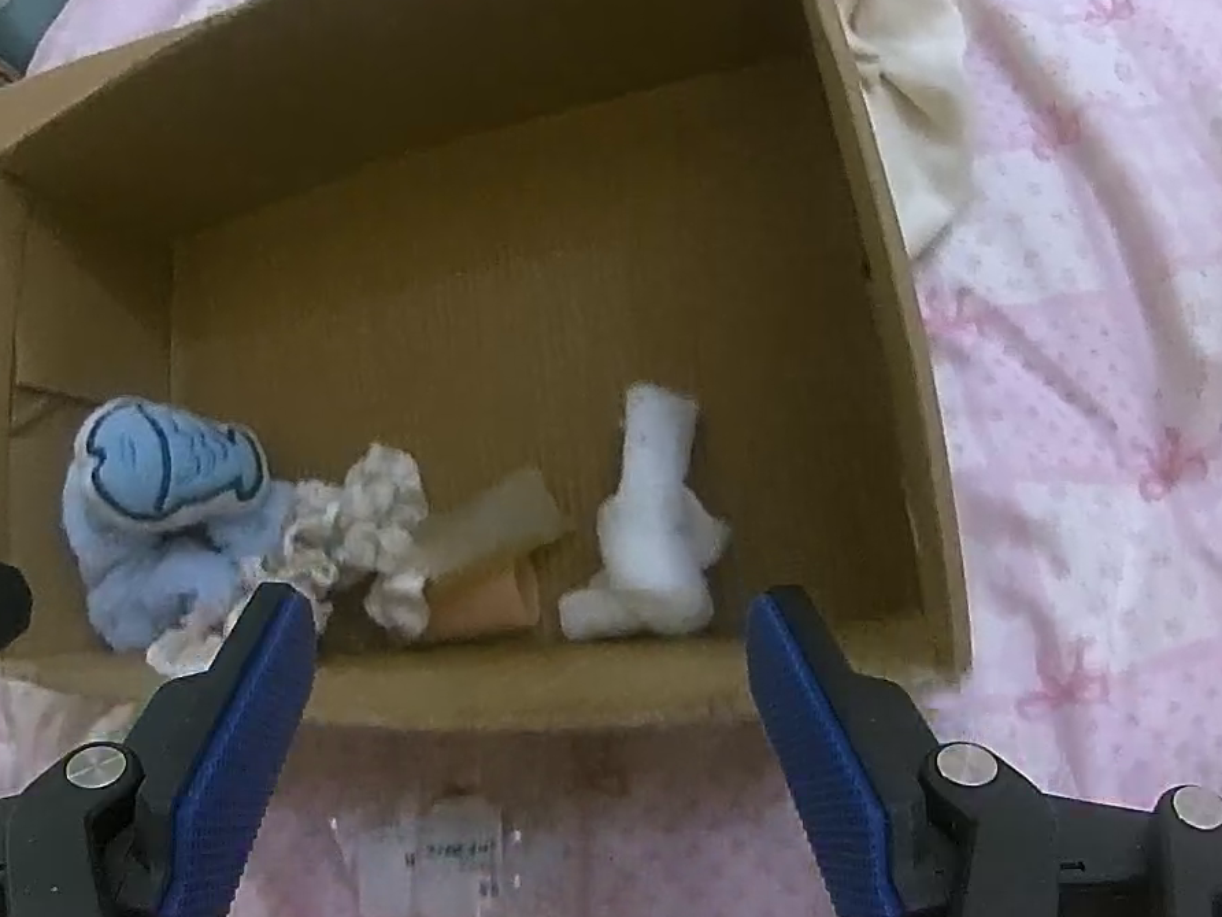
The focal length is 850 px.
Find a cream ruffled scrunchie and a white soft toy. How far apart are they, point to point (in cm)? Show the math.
Cream ruffled scrunchie: at (367, 521), depth ≈ 24.4 cm
White soft toy: at (645, 535), depth ≈ 21.3 cm
Difference across the image ≈ 7.8 cm
Depth difference = 24.4 - 21.3 = 3.1 cm
Total distance = √(difference across the image² + depth difference²) = √(7.8² + 3.1²) = 8.4 cm
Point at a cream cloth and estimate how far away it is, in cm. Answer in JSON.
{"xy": [922, 84], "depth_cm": 26.2}
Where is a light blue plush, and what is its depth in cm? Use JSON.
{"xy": [159, 505], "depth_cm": 24.2}
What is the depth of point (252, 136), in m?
0.269
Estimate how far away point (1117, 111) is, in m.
0.245
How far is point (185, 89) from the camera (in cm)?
23.5
